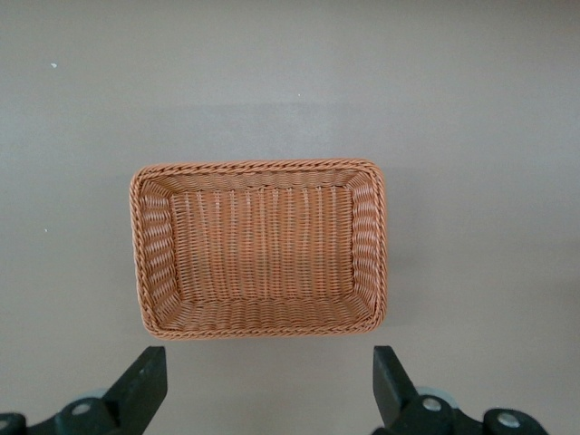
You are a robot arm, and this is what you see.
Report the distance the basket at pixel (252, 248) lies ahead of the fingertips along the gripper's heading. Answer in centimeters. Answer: roughly 37.0 centimeters
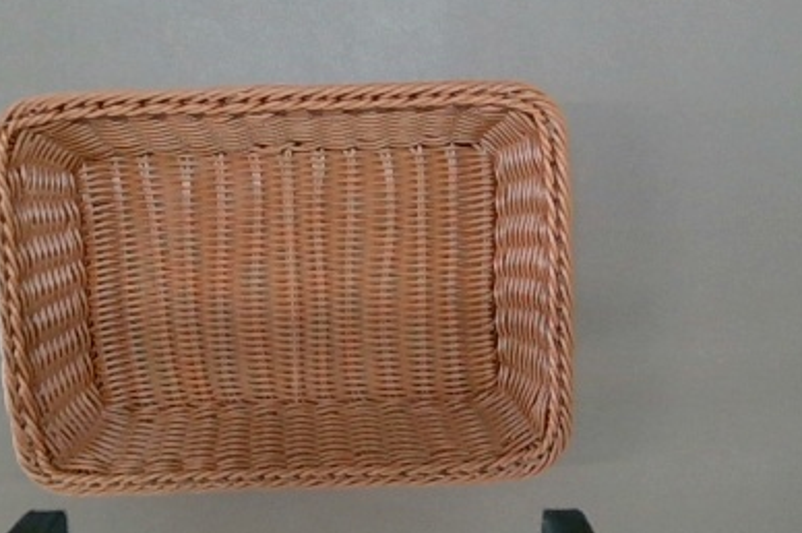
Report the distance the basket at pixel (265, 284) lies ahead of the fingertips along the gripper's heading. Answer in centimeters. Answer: roughly 37.0 centimeters
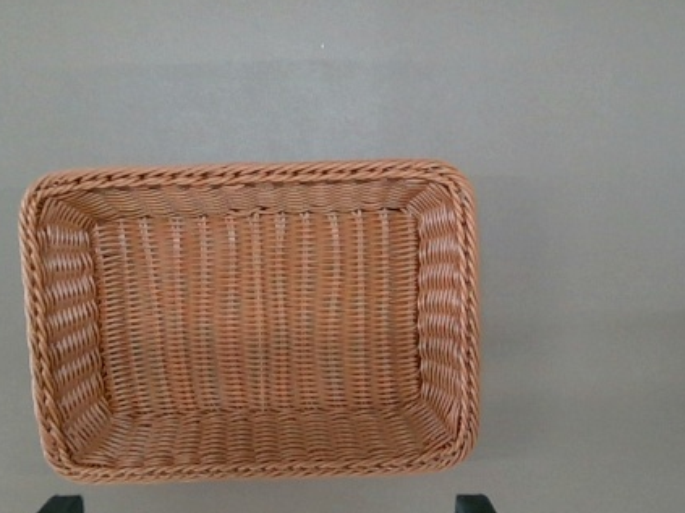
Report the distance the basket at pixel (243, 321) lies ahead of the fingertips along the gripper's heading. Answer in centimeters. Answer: roughly 37.0 centimeters
